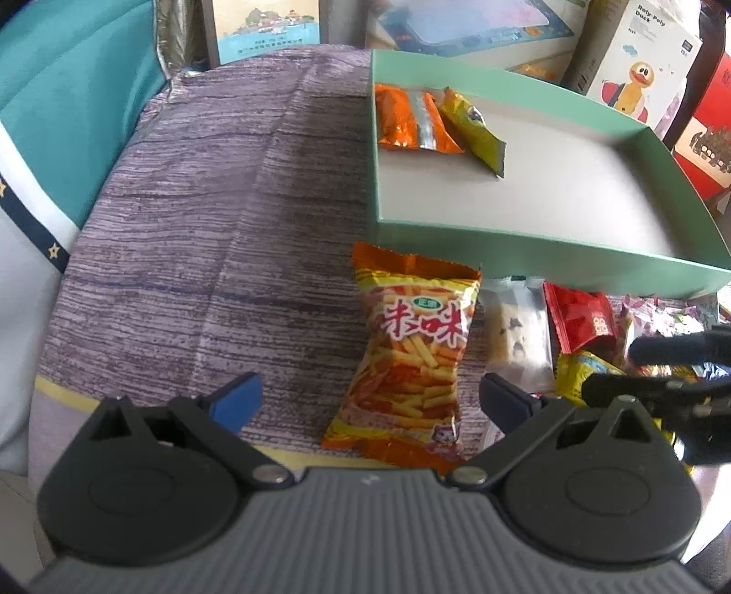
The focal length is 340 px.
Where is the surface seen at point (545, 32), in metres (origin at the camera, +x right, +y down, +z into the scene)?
(0.252, -0.370, 0.324)

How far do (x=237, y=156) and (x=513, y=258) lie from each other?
0.231 metres

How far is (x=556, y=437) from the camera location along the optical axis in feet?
0.240

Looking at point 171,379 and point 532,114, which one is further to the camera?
point 532,114

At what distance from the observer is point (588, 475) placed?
0.166 ft

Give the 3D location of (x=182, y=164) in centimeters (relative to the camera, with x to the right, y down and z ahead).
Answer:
(-16.3, -11.3, 25.1)

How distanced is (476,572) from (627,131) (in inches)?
19.67

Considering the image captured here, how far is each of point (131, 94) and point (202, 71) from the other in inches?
3.89

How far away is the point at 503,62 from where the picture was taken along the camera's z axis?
385mm

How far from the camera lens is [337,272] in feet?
0.683

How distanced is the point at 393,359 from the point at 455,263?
0.058 metres

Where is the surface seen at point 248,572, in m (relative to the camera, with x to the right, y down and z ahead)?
(-0.017, 0.041, 0.034)

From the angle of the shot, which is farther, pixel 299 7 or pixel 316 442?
pixel 299 7

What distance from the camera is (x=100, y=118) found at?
0.798 feet

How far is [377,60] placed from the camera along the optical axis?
28.0cm

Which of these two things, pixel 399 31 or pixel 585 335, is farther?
pixel 399 31

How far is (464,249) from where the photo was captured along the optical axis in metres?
0.172

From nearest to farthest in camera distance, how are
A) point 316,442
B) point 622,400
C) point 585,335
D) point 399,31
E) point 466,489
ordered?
point 466,489 → point 622,400 → point 316,442 → point 585,335 → point 399,31

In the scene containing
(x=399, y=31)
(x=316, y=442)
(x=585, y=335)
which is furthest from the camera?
(x=399, y=31)

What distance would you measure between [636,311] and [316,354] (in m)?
0.219

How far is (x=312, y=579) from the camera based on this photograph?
3.5 cm

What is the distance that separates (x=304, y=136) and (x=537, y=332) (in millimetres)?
242

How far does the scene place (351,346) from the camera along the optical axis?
0.186 m
